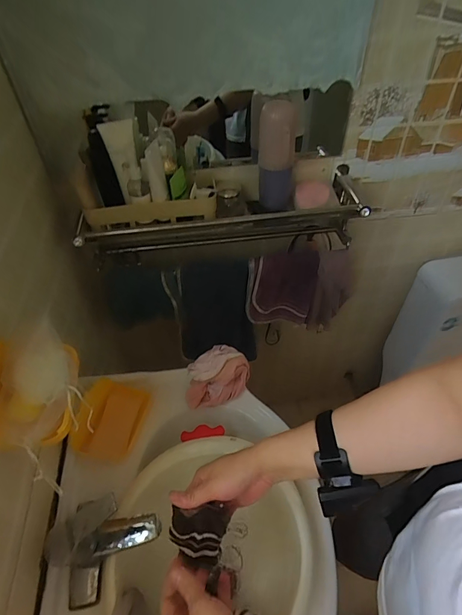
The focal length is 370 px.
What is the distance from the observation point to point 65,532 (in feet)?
1.530

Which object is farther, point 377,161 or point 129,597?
point 377,161

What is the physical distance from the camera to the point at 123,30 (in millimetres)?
587

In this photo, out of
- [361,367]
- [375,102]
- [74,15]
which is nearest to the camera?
[74,15]

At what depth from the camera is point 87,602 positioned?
1.554 ft

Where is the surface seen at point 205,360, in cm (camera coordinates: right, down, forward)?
(-4.5, 9.6, 65.3)

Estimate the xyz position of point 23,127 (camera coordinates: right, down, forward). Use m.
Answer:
(-0.360, -0.311, 0.657)

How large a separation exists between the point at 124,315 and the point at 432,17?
0.838 m

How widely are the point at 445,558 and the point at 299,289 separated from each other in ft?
1.961

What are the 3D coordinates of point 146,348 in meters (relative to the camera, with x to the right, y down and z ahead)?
(-0.242, 0.120, 1.051)

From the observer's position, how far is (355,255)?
3.123ft

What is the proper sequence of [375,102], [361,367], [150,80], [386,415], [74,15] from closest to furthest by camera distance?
1. [386,415]
2. [74,15]
3. [150,80]
4. [375,102]
5. [361,367]

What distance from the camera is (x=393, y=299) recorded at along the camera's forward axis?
1107mm

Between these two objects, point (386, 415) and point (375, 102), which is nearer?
point (386, 415)

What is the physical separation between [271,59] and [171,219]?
1.041ft

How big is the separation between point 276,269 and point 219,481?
49.4 centimetres

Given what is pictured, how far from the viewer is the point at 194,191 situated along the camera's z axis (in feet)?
2.241

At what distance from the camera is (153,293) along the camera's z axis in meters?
0.874

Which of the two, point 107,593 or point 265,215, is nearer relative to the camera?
point 107,593

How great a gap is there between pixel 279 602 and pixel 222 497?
0.786 feet

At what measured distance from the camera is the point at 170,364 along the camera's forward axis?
3.547 feet

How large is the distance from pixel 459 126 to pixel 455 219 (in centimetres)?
24.5

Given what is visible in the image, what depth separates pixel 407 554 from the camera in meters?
0.376
